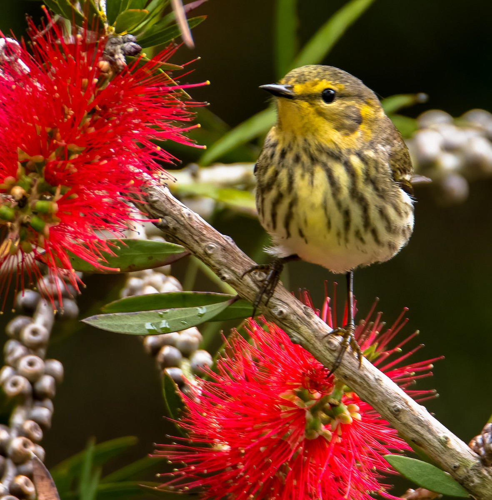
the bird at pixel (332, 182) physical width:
4.2 cm
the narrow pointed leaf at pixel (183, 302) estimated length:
3.5 cm
